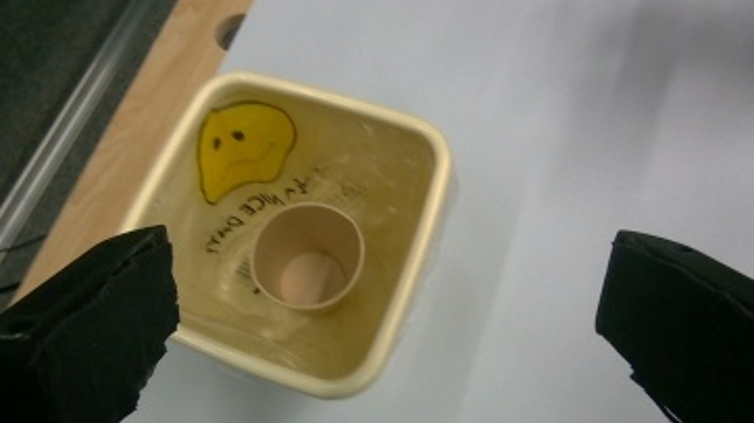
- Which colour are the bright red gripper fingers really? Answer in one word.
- Black
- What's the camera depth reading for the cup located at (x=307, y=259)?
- approximately 37.8 centimeters
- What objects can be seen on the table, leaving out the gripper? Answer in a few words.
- A cream container and a cup
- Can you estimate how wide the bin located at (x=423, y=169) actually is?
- approximately 15.9 centimeters
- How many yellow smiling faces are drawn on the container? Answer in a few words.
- Just one
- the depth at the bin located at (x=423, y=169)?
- approximately 26.5 centimeters
